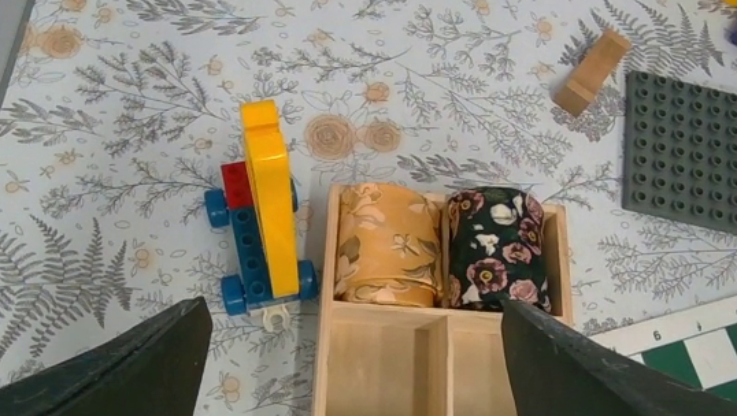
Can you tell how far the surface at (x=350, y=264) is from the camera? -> Around 35.3 cm.
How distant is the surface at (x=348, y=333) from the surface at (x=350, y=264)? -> roughly 7.1 cm
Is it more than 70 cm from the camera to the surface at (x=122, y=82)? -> no
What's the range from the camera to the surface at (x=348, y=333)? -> Roughly 40.1 cm from the viewpoint.
